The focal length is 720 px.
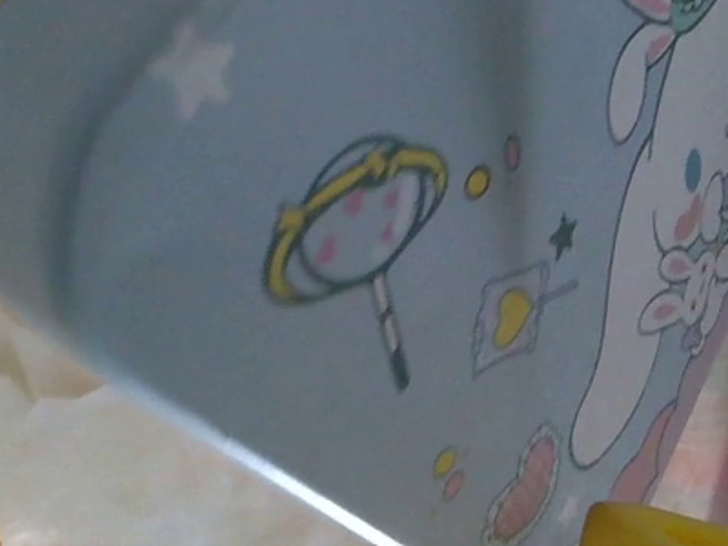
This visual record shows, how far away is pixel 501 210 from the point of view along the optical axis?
0.077 metres

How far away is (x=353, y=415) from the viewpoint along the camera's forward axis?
0.067m

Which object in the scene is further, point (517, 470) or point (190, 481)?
point (190, 481)

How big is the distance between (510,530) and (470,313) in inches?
1.44

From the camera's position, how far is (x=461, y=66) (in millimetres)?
67

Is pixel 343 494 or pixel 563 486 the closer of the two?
pixel 343 494

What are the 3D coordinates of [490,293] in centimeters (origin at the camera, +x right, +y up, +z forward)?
(1.3, -0.2, 7.9)

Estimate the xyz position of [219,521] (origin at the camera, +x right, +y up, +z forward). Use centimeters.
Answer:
(-3.3, -5.7, 16.1)

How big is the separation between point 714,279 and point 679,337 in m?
0.014

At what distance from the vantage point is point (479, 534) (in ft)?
0.297

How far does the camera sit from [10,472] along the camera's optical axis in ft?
0.393

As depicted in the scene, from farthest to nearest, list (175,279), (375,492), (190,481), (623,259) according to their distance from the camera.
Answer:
(190,481)
(623,259)
(375,492)
(175,279)

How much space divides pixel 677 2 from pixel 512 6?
0.039 m

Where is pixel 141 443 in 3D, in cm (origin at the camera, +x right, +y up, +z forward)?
(-4.5, -3.4, 14.0)

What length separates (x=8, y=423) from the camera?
118mm

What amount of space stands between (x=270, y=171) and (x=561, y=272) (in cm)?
4.9

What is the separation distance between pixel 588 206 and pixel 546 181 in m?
0.012

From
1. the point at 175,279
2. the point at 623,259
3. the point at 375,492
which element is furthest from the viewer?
the point at 623,259

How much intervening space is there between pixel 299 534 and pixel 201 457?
45mm

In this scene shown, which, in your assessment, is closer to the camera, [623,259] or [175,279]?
[175,279]

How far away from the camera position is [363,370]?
66 millimetres

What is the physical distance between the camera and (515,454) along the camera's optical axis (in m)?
0.093

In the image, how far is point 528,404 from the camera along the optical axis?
92mm
